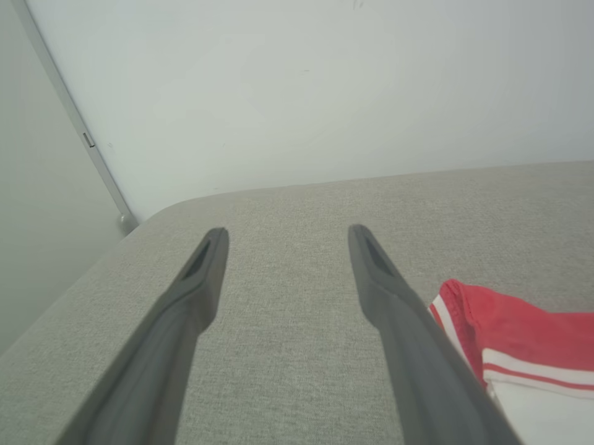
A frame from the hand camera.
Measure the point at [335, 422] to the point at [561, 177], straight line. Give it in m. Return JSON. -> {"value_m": 0.404}
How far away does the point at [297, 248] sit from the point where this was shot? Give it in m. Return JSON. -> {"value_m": 0.335}
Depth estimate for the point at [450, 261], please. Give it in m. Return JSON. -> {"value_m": 0.272}
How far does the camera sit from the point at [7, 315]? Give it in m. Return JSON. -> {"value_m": 0.565}
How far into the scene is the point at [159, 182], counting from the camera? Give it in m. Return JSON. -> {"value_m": 0.796}
